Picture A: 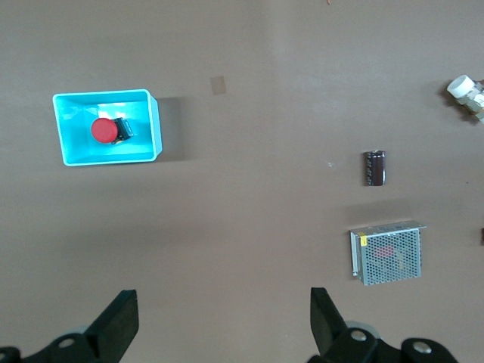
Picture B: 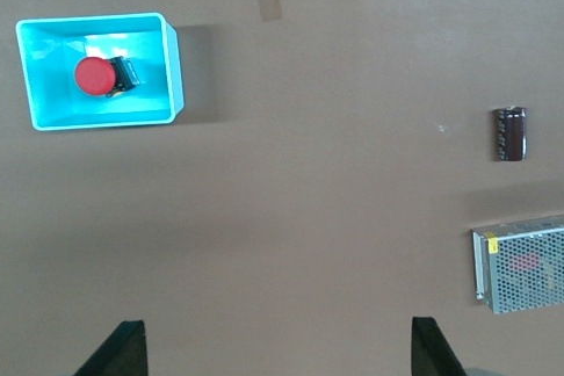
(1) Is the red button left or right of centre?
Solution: left
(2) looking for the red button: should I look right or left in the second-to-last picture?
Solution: left
